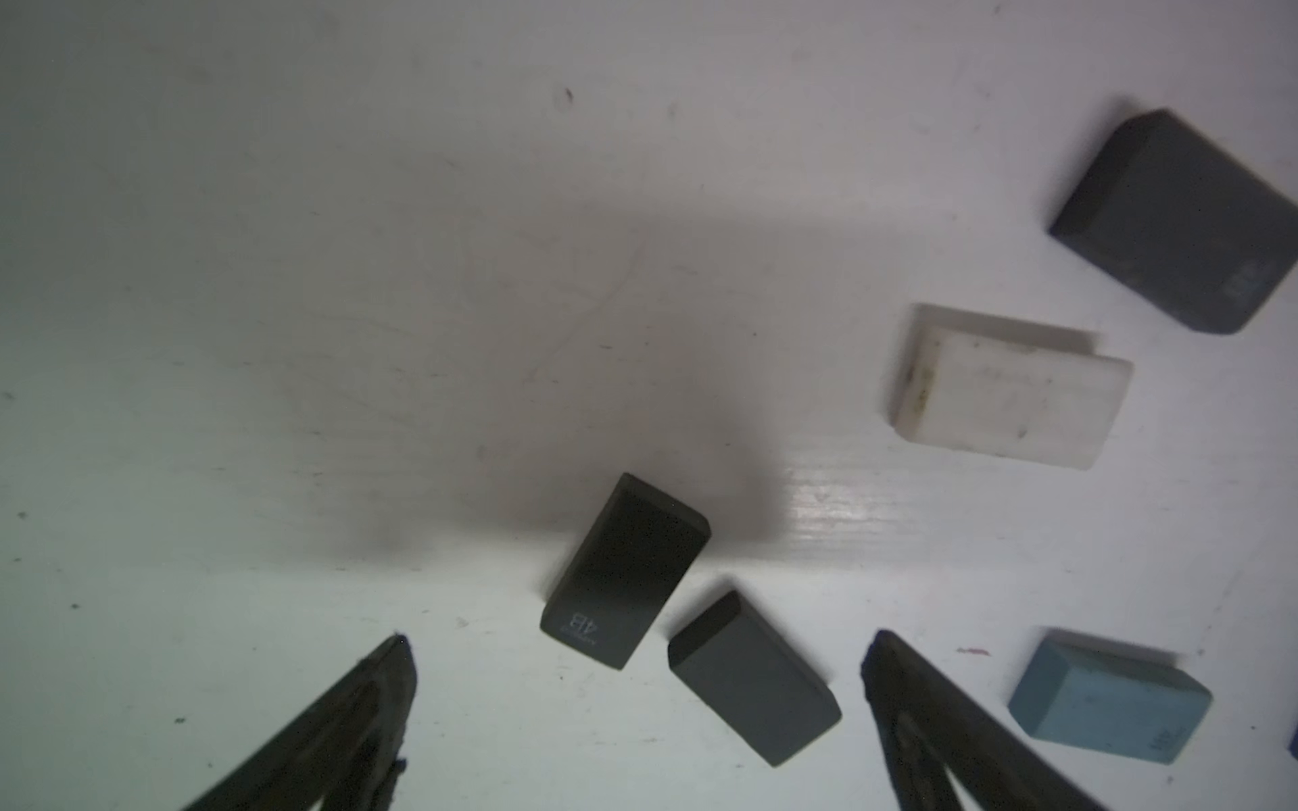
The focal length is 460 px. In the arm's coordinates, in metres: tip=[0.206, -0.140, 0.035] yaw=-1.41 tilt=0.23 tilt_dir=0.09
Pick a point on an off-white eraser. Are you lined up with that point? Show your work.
Off-white eraser: pixel (998, 398)
Where the gripper would land: (640, 596)
Error right in the image ≈ 0.079 m
Error up in the image ≈ 0.048 m
Image right, in the arm's axes = (cos(yaw), sin(yaw)) = (cos(-1.41), sin(-1.41)) = (0.160, -0.987)
Image up, in the arm's axes = (-sin(yaw), cos(yaw)) = (0.987, 0.160)
Move = error right · image right + error up · image up = 0.079 · (0.160, -0.987) + 0.048 · (0.987, 0.160) = (0.060, -0.070) m
New position = tip + move = (0.206, -0.140) + (0.060, -0.070) = (0.266, -0.210) m
Length of the move = √(0.060² + (-0.070)²) = 0.092 m
Lined up (within 0.02 m)? 0.092 ≥ 0.02, so no
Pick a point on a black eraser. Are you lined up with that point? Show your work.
Black eraser: pixel (737, 663)
Where the gripper would land: (640, 596)
Error right in the image ≈ 0.025 m
Error up in the image ≈ -0.020 m
Image right, in the arm's axes = (cos(yaw), sin(yaw)) = (cos(-1.41), sin(-1.41)) = (0.160, -0.987)
Image up, in the arm's axes = (-sin(yaw), cos(yaw)) = (0.987, 0.160)
Move = error right · image right + error up · image up = 0.025 · (0.160, -0.987) + (-0.020) · (0.987, 0.160) = (-0.016, -0.028) m
New position = tip + move = (0.206, -0.140) + (-0.016, -0.028) = (0.190, -0.168) m
Length of the move = √((-0.016)² + (-0.028)²) = 0.032 m
Lined up (within 0.02 m)? 0.032 ≥ 0.02, so no
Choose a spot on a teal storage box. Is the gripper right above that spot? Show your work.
Teal storage box: pixel (1092, 699)
Where the gripper would land: (640, 596)
Error right in the image ≈ 0.121 m
Error up in the image ≈ -0.032 m
Image right, in the arm's axes = (cos(yaw), sin(yaw)) = (cos(-1.41), sin(-1.41)) = (0.160, -0.987)
Image up, in the arm's axes = (-sin(yaw), cos(yaw)) = (0.987, 0.160)
Move = error right · image right + error up · image up = 0.121 · (0.160, -0.987) + (-0.032) · (0.987, 0.160) = (-0.012, -0.125) m
New position = tip + move = (0.206, -0.140) + (-0.012, -0.125) = (0.194, -0.265) m
Length of the move = √((-0.012)² + (-0.125)²) = 0.126 m
Lined up (within 0.02 m)? 0.126 ≥ 0.02, so no
